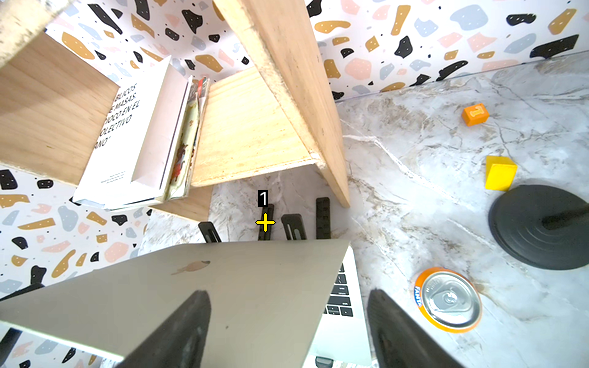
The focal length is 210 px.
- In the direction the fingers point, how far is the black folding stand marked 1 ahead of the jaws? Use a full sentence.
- In the pointing direction, the distance still to close between the jaws and the black folding stand marked 1 is 330 mm.
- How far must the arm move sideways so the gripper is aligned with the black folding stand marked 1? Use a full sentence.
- The lateral offset of the black folding stand marked 1 from the gripper fingertips is 61 mm left.
